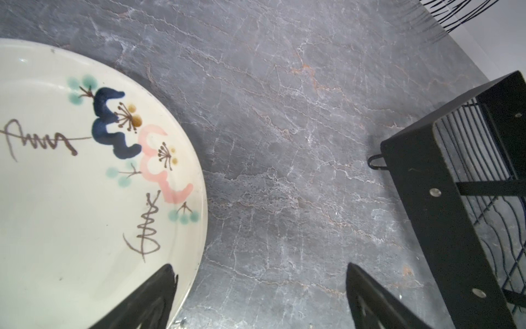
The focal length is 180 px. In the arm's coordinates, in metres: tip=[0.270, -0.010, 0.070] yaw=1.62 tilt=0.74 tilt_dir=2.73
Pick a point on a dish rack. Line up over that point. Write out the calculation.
Dish rack: at (455, 159)
Spot straight below the gripper: (232, 244)
Offset right in the image: about 0.347 m
Offset up in the image: about 0.091 m
Image right, in the arm's axes = (cos(yaw), sin(yaw)) = (cos(1.62), sin(1.62)) = (-0.049, 0.999)
Image up, in the arm's axes = (-sin(yaw), cos(yaw)) = (-0.999, -0.049)
Move = offset right * image right + offset up * image up = 0.347 * (-0.049, 0.999) + 0.091 * (-0.999, -0.049) = (-0.108, 0.342) m
New position = tip + move = (0.270, -0.010) + (-0.108, 0.342) = (0.162, 0.332) m
Length of the move = sqrt((-0.108)^2 + 0.342^2) = 0.359 m
Already lined up (within 0.02 m)? 0.359 >= 0.02, so no
